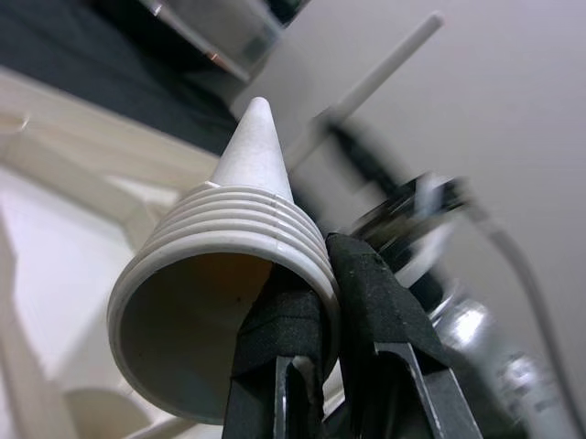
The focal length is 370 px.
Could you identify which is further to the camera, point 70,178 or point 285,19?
point 285,19

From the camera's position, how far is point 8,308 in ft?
0.63

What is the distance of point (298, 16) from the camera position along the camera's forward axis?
2.956 feet

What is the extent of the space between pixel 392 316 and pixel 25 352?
20.0 centimetres

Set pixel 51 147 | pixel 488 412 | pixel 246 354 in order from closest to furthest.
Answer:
pixel 246 354
pixel 488 412
pixel 51 147

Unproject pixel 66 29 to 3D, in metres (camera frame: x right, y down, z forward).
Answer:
(-0.323, -0.265, 0.515)

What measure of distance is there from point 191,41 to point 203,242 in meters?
0.80

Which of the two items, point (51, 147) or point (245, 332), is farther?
point (51, 147)

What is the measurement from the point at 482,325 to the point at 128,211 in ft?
0.97

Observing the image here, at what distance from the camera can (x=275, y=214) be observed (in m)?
0.08

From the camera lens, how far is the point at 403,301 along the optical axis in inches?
2.70

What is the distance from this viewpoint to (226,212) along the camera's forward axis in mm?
73

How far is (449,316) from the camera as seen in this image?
0.27m

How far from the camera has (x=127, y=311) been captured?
0.264 ft

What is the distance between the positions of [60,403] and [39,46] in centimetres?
41.4

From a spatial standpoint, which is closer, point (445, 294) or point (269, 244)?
point (269, 244)

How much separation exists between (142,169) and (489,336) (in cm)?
35.6

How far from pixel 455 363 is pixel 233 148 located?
208 millimetres

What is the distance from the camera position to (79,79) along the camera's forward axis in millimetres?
434

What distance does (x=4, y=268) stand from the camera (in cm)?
20.6

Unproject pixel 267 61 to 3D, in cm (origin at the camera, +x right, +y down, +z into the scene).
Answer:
(-7.9, -39.6, 93.0)

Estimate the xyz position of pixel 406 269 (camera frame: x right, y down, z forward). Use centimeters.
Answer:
(7.0, 3.1, 24.6)

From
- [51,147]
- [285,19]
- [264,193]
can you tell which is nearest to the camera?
[264,193]
